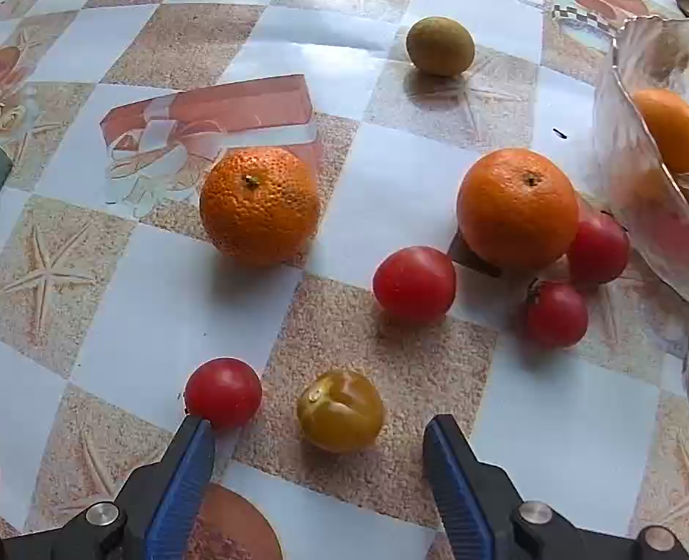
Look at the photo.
Along the camera's viewing axis, the point at [76, 85] is 18.7 cm out.
Of the point at [300, 289] and the point at [524, 9], the more distant from the viewpoint is the point at [524, 9].
A string stretched from the point at [524, 372] to the point at [576, 385] would measure 1.9 cm.
From the viewpoint of this photo, the point at [576, 385] is 13.0 cm away.
The depth at the point at [228, 446] is 12.8 cm.
The depth of the point at [524, 372] is 13.2 cm.
